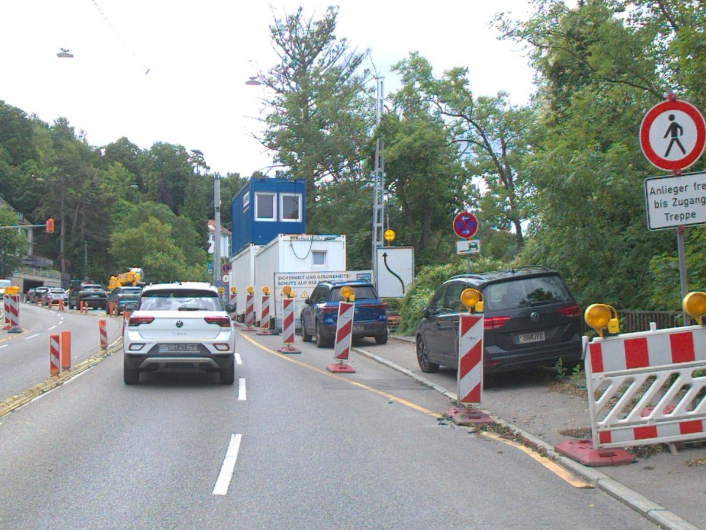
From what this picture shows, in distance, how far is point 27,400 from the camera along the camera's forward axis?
12.5 m

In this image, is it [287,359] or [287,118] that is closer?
[287,359]

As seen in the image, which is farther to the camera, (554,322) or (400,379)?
(400,379)

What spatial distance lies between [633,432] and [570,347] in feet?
18.2

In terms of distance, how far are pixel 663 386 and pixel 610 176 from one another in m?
4.03

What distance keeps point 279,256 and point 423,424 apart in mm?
23617

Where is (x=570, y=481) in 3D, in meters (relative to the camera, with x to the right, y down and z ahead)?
(1.75, 1.67, 7.83)

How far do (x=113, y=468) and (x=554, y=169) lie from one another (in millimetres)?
9974

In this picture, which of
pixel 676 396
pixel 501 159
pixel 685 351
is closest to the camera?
pixel 685 351

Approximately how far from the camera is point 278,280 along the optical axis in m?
31.9

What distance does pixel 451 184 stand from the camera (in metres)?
40.4

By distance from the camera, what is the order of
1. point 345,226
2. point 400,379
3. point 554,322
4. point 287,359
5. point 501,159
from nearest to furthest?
point 554,322 → point 400,379 → point 287,359 → point 501,159 → point 345,226

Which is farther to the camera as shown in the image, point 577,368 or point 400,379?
point 400,379

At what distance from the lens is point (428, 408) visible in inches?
494

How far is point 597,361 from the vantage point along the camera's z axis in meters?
8.58

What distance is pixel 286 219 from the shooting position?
137 ft

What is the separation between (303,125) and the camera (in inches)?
1707

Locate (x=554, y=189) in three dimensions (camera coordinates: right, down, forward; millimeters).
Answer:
(3274, -1178, 15859)

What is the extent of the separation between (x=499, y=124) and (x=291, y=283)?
932 centimetres

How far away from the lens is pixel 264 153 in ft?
176

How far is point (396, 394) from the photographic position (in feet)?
46.0

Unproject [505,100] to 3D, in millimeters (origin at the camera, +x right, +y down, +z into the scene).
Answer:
(5118, -5283, 32722)

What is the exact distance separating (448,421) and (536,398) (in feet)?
6.63
